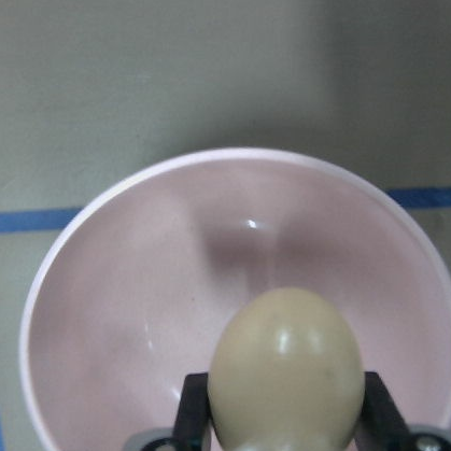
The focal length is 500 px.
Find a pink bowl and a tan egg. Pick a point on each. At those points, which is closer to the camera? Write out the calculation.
Pink bowl: pixel (154, 287), depth ≈ 21.9 cm
Tan egg: pixel (284, 378), depth ≈ 13.5 cm
Comparison: 13.5 < 21.9
Closer to the camera: tan egg
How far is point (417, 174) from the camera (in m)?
0.226
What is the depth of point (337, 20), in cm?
21.4
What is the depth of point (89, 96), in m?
0.221
